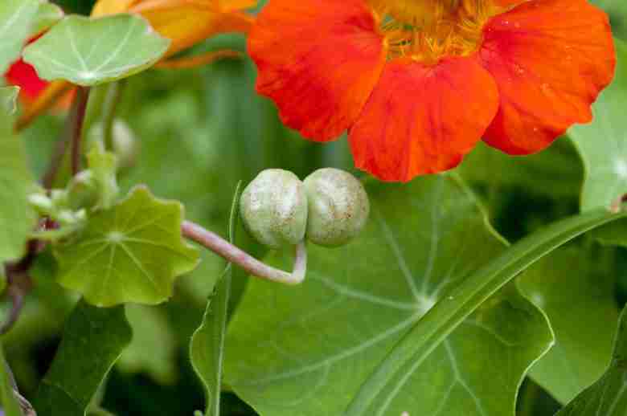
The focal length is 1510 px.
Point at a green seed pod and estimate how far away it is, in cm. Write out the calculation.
Pixel: (275, 209)
Edges: (270, 169), (280, 247)
Size in the image = √((280 − 270)² + (247 − 169)²) = 79 px
Real size ≈ 1.1 cm
Depth = focal length × real size ÷ size in the image = 1510 × 1.1 ÷ 79 = 21.0 cm
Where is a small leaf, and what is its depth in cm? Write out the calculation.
Pixel: (573, 319)
Edges: (571, 399), (573, 246)
Size in the image = √((573 − 571)² + (399 − 246)²) = 153 px
Real size ≈ 2.6 cm
Depth = focal length × real size ÷ size in the image = 1510 × 2.6 ÷ 153 = 25.7 cm
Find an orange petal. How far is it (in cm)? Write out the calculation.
Pixel: (423, 117)
Edges: (355, 161), (490, 75)
Size in the image = √((490 − 355)² + (161 − 75)²) = 160 px
Real size ≈ 2.2 cm
Depth = focal length × real size ÷ size in the image = 1510 × 2.2 ÷ 160 = 20.8 cm
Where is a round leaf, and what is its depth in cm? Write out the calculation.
Pixel: (96, 50)
Edges: (25, 58), (168, 40)
Size in the image = √((168 − 25)² + (58 − 40)²) = 144 px
Real size ≈ 2.0 cm
Depth = focal length × real size ÷ size in the image = 1510 × 2.0 ÷ 144 = 21.0 cm
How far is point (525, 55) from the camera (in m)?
0.21
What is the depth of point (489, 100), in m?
0.21
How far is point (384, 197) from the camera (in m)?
0.24
